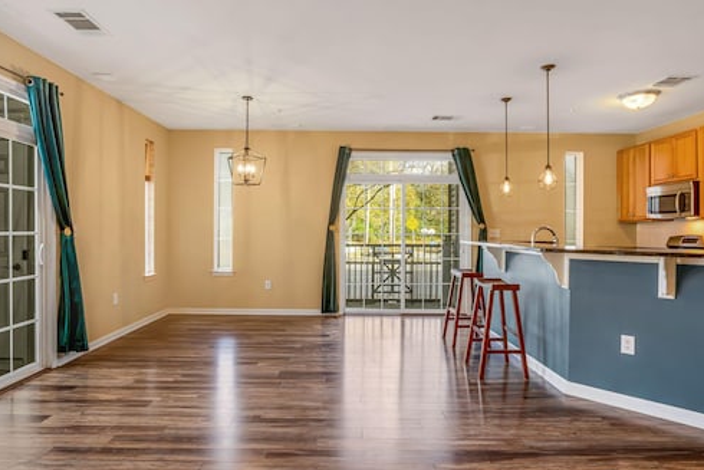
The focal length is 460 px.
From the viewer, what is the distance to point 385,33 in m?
3.36

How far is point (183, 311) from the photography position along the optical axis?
6.76m

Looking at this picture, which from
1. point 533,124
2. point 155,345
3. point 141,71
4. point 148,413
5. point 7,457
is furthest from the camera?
point 533,124

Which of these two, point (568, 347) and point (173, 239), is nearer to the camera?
point (568, 347)

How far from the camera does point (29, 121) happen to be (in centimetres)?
379

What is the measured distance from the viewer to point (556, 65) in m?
4.01

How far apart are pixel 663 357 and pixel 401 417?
1.84 metres

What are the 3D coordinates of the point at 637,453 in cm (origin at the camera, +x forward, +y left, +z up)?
(275, -163, -125)

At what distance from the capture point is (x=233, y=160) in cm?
661

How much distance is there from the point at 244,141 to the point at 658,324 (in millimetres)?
5420

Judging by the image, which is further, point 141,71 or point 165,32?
point 141,71

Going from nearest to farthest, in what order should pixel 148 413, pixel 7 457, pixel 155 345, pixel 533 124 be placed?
pixel 7 457, pixel 148 413, pixel 155 345, pixel 533 124

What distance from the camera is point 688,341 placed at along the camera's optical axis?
3.15 metres

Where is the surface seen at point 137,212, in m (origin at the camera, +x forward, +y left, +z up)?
(5.71, 2.70, 0.29)

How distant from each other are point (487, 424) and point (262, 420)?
1.48 metres

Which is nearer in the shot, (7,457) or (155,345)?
(7,457)

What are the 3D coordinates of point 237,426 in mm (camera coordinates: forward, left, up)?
(2993, 735, -1220)

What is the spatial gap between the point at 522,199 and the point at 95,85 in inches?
226

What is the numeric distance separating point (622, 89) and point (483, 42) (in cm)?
212

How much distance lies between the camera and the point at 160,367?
4206 millimetres

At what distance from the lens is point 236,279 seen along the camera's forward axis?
22.1ft

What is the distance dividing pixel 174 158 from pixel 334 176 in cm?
237

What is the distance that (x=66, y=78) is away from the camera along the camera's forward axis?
419cm
